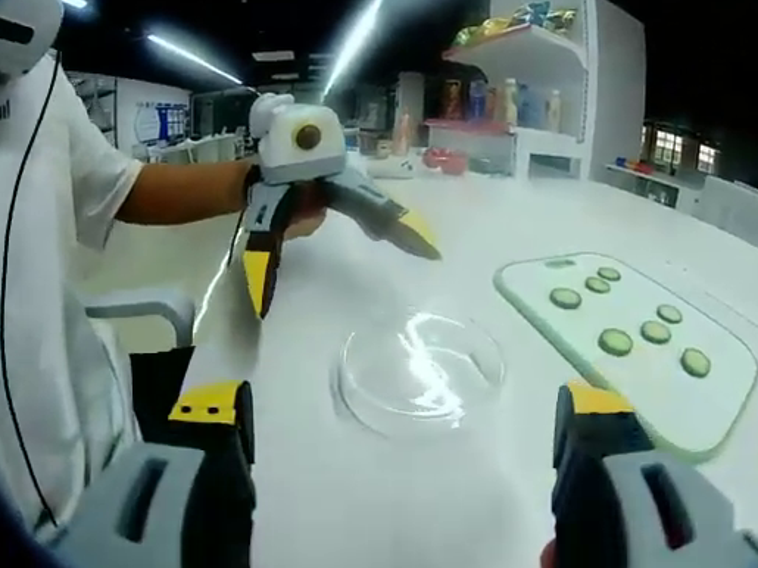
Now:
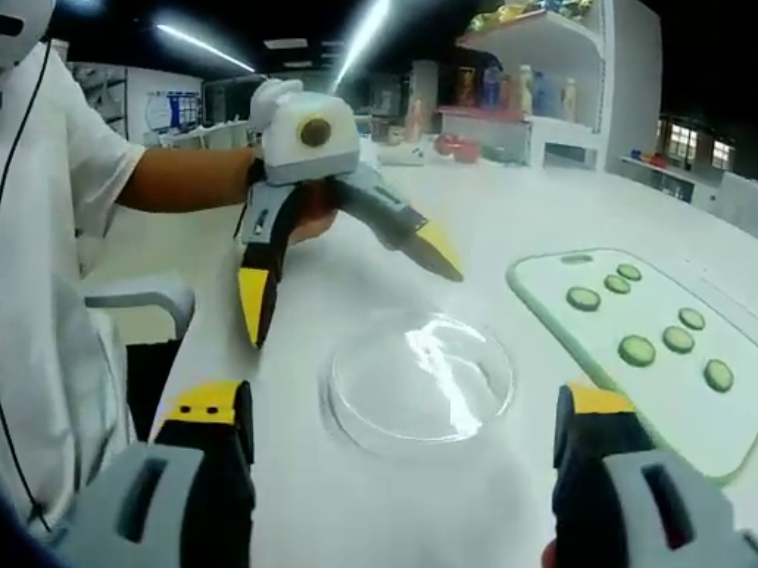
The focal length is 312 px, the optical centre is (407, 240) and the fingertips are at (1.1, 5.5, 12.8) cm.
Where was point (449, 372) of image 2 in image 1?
[444, 363]
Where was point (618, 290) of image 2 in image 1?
[598, 290]
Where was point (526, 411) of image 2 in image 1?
[516, 396]
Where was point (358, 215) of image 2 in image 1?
[346, 211]
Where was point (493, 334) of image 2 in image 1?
[483, 330]
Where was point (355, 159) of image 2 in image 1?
[343, 162]
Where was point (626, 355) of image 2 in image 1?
[605, 346]
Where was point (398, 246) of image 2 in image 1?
[381, 235]
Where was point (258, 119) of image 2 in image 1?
[257, 127]
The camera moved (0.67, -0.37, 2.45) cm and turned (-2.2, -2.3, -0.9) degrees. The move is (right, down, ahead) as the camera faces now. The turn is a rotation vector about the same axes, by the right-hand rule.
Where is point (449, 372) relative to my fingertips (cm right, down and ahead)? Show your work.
Match in image 1: (444, 363)
Lens distortion: small
Corrected for the turn = (444, 363) rotated by (2.2, 2.3, 0.9) degrees = (454, 351)
Parallax in y = 351 - 372 = -21 px
Pixels from centre = 351 - 240 = 111 px
Depth = (focal length * move down - pixels from centre * move ahead) / parallax = (312 * (-0.37) - 111 * 2.45) / (-21) = (-115.44 - 271.95) / (-21) = -387.39 / (-21) = 18.4 cm
Right of the camera ≈ 2.6 cm
Down from the camera ≈ 8.4 cm
Offset = (right, down, depth) - fingertips = (2.6, 8.4, 18.4) - (1.1, 5.5, 12.8) = (1.5, 2.9, 5.6) cm
Would closing now pinch that exact spot? no
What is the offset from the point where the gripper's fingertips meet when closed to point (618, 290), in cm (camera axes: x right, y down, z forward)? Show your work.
Match in image 1: (598, 290)
Lens distortion: too large to triangulate
Depth ≈ 24.4 cm
Right of the camera ≈ 20.1 cm
Down from the camera ≈ 4.8 cm
Offset = (right, down, depth) - fingertips = (20.1, 4.8, 24.4) - (1.1, 5.5, 12.8) = (19.0, -0.7, 11.6) cm
Would closing now pinch that exact spot? no
